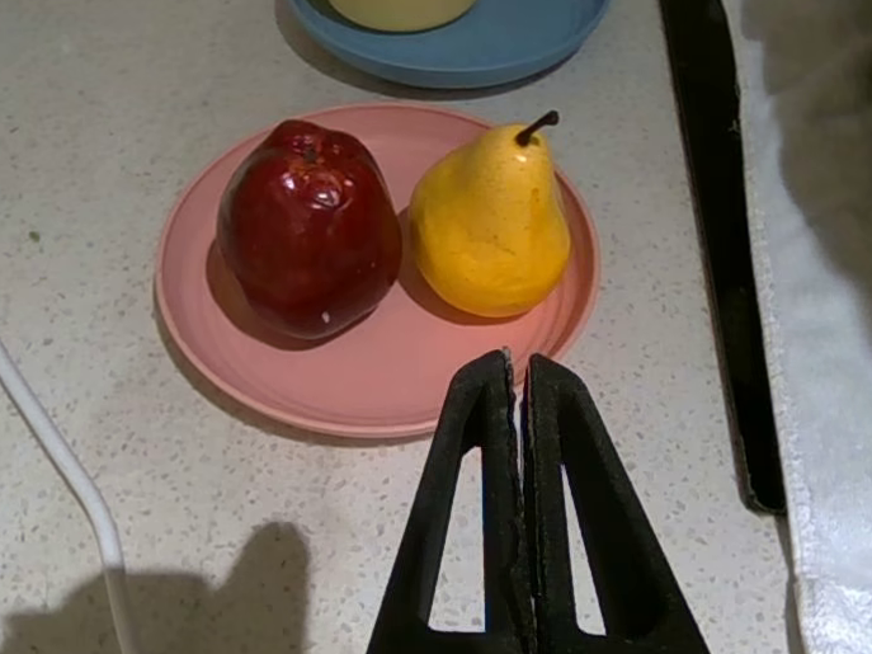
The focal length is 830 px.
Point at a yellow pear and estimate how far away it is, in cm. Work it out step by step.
Pixel: (484, 208)
Opposite edges: (480, 134), (498, 316)
Span in pixels = √((498 - 480)² + (316 - 134)²) = 183 px
Actual span ≈ 7.8 cm
Depth = focal length · actual span / span in pixels = 830 · 7.8 / 183 = 35.4 cm
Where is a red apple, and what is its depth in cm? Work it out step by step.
Pixel: (309, 236)
Opposite edges: (260, 144), (362, 317)
Span in pixels = √((362 - 260)² + (317 - 144)²) = 201 px
Actual span ≈ 8.0 cm
Depth = focal length · actual span / span in pixels = 830 · 8.0 / 201 = 33.0 cm
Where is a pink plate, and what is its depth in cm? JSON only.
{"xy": [354, 386], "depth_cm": 35.9}
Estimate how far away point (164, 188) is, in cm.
42.6
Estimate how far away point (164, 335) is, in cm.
37.8
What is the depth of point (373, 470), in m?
0.342
